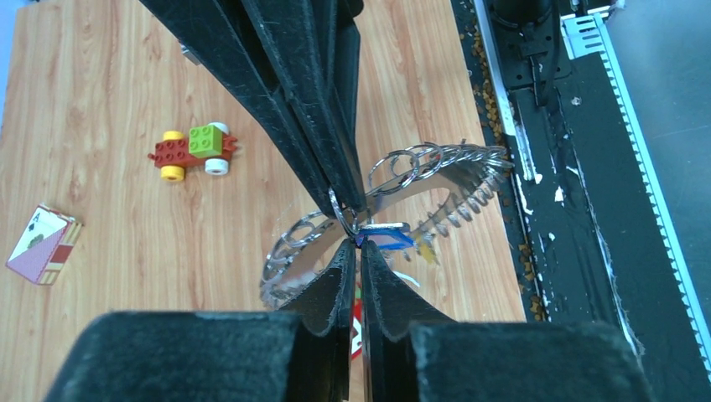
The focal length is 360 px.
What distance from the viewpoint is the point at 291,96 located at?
0.10 m

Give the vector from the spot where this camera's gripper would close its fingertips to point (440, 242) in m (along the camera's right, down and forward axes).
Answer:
(0.085, 0.023, 0.239)

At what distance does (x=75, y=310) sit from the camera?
0.46m

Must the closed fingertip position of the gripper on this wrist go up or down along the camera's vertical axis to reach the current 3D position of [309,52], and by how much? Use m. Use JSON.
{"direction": "up", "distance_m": 0.059}

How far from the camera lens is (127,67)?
1.770 ft

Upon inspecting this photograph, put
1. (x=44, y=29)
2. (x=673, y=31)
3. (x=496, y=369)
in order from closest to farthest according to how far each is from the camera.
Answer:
(x=496, y=369), (x=673, y=31), (x=44, y=29)

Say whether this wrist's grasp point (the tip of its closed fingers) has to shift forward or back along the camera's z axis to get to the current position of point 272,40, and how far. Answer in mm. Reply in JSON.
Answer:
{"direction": "back", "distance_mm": 52}

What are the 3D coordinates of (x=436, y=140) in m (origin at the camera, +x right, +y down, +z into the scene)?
(0.085, -0.074, 0.415)

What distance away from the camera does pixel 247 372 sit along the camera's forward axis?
0.03 metres

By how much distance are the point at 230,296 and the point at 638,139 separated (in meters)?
0.47

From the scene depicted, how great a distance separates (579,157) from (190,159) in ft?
1.45

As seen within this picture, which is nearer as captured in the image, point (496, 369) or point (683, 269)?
point (496, 369)

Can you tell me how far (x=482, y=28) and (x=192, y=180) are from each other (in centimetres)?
40.9

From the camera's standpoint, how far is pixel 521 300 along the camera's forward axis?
36.0cm

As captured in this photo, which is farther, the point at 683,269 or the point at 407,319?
the point at 683,269

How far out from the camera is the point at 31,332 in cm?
46.9

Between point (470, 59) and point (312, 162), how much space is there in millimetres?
392

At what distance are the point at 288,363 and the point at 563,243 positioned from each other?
1.289ft

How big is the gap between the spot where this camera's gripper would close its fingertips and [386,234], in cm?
1.3

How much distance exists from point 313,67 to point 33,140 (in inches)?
26.09

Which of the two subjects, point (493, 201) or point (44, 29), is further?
point (44, 29)

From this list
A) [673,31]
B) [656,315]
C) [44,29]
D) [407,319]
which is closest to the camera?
[407,319]

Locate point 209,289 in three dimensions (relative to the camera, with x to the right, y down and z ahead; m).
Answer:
(-0.183, 0.101, 0.431)

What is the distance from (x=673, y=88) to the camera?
372 mm

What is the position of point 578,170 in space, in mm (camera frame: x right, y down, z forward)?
(224, -35, 372)

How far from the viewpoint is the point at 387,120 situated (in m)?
0.43

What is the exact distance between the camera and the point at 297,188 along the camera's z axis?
437 millimetres
